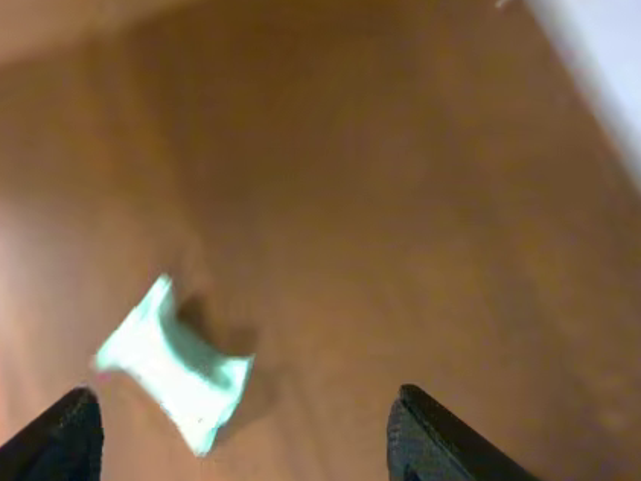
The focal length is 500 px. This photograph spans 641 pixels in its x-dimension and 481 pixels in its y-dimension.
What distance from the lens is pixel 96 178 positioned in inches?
17.08

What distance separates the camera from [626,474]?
452 millimetres

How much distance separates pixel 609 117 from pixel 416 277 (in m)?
0.26

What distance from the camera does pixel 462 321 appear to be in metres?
0.46

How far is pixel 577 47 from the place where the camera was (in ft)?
1.74

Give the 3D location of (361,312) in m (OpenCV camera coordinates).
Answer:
(0.035, 0.064, 0.446)

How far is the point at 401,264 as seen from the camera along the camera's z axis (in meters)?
0.46

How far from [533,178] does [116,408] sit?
43.4cm

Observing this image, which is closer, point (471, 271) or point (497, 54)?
point (471, 271)

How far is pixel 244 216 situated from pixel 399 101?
19.0cm

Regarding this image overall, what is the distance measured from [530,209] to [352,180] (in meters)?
0.17

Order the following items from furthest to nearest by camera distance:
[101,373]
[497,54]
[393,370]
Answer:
1. [497,54]
2. [393,370]
3. [101,373]

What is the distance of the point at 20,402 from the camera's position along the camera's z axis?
0.39 m

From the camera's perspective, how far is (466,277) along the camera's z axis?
46.6 cm

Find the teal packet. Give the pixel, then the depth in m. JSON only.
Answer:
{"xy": [174, 364], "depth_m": 0.375}

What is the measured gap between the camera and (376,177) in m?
0.47

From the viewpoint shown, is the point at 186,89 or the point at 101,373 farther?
the point at 186,89

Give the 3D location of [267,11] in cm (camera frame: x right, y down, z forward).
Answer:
(-5.4, -23.0, 49.2)
